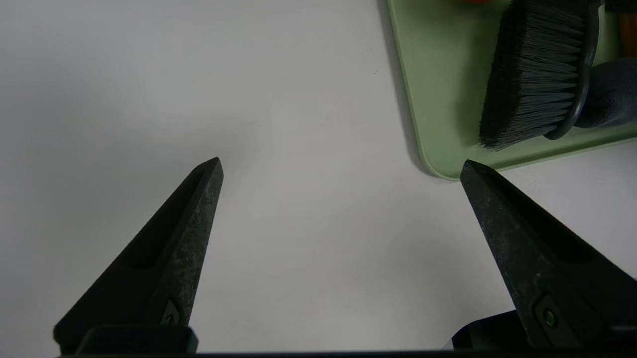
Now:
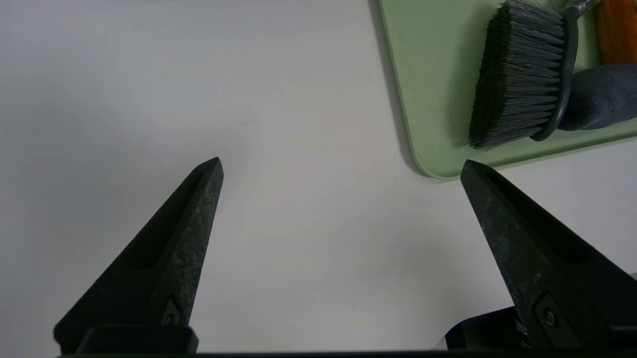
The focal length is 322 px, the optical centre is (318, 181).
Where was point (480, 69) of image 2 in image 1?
[492, 63]
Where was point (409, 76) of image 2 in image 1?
[417, 72]
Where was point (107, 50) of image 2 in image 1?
[100, 48]
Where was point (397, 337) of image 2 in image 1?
[403, 340]
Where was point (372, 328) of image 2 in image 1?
[378, 332]
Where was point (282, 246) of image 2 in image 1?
[285, 249]
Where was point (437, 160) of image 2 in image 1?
[445, 159]
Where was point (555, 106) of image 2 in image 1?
[572, 103]
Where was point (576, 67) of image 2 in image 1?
[595, 61]
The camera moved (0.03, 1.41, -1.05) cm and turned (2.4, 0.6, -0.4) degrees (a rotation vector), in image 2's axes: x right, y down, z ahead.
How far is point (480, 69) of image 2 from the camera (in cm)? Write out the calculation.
Same point in image 1: (492, 63)
Lens distortion: small
Corrected for the turn = (492, 63) rotated by (-2.4, -0.6, 0.4) degrees = (486, 80)
Disparity in y = 80 - 69 = 11 px
Pixels from centre = 80 - 181 = -101 px
Depth = (focal length * move down - pixels from centre * move ahead) / disparity = (322 * 1.41 - (-101) * (-1.05)) / 11 = (454.02 - 106.05) / 11 = 347.97 / 11 = 31.6 cm
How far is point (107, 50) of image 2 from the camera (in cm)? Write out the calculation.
Same point in image 1: (100, 48)
Lens distortion: small
Corrected for the turn = (100, 48) rotated by (-2.4, -0.6, 0.4) degrees = (100, 61)
Disparity in y = 61 - 50 = 11 px
Pixels from centre = 61 - 181 = -120 px
Depth = (focal length * move down - pixels from centre * move ahead) / disparity = (322 * 1.41 - (-120) * (-1.05)) / 11 = (454.02 - 126) / 11 = 328.02 / 11 = 29.8 cm
